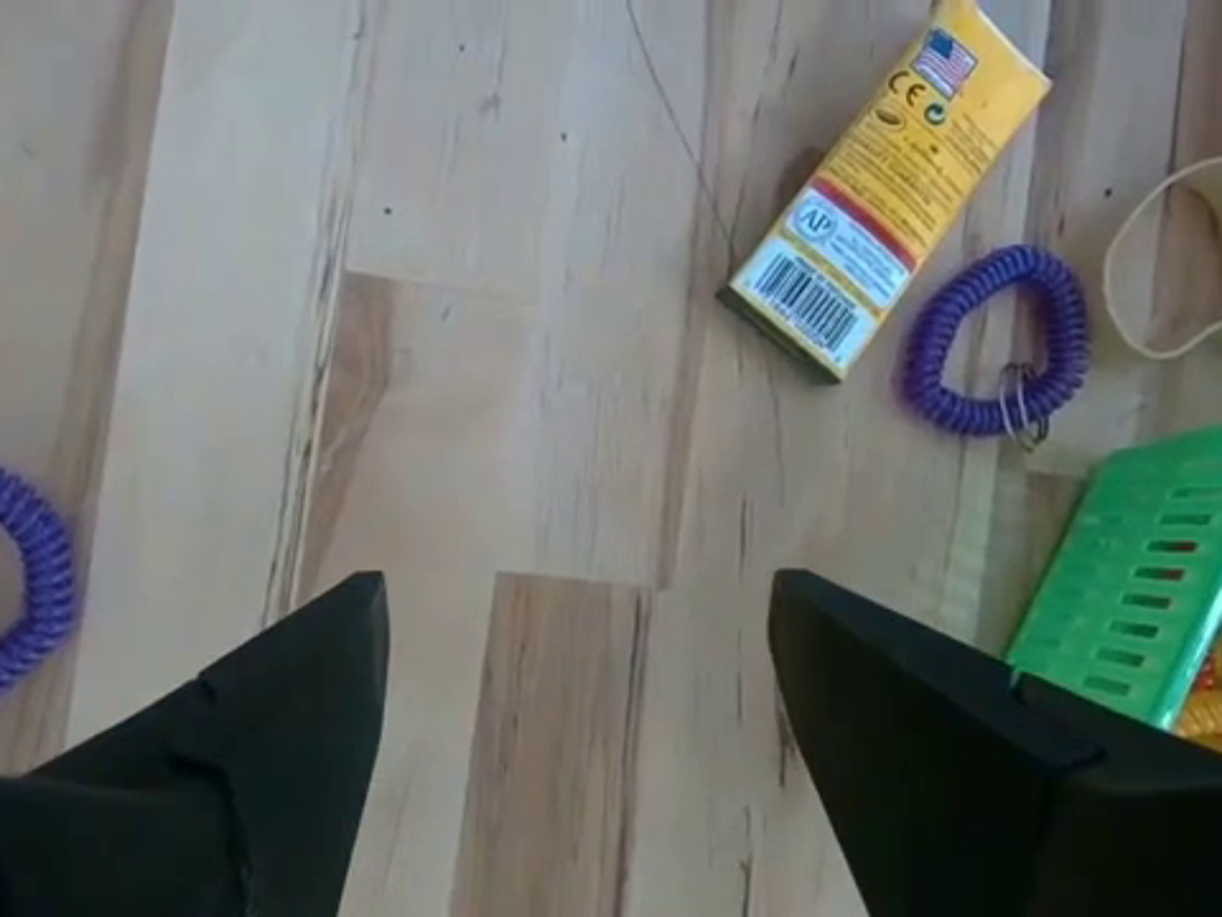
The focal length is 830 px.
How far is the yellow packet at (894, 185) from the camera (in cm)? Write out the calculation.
True size ≈ 3.5 cm
Opposite edges: (837, 142), (949, 227)
Size in the image = √((949 − 837)² + (227 − 142)²) = 141 px
Depth = focal length × true size / size in the image = 830 × 3.5 / 141 = 20.6 cm
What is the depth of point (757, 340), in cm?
20.6
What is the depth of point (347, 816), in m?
0.086
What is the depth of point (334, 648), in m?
0.081
